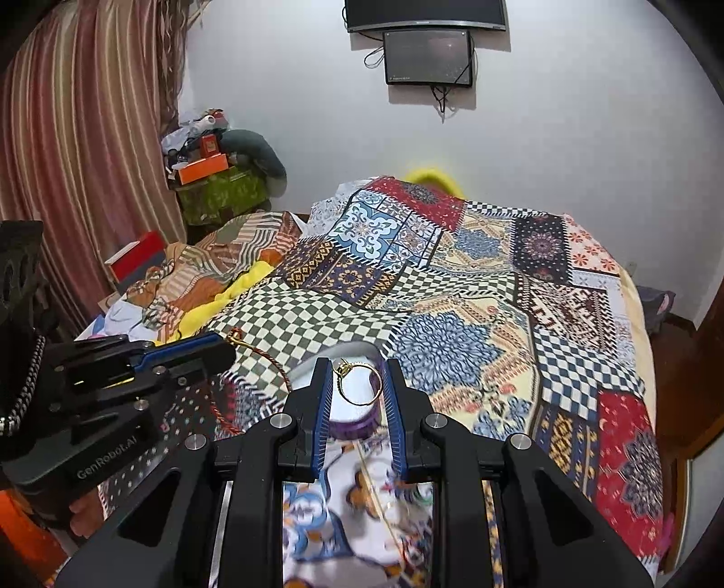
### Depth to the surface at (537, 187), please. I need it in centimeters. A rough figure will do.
104

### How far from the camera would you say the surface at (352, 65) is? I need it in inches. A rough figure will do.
41

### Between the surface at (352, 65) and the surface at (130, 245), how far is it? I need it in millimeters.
1347

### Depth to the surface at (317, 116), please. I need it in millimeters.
1286

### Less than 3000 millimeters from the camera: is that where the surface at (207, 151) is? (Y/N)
Y

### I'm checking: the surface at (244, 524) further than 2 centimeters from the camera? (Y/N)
Y

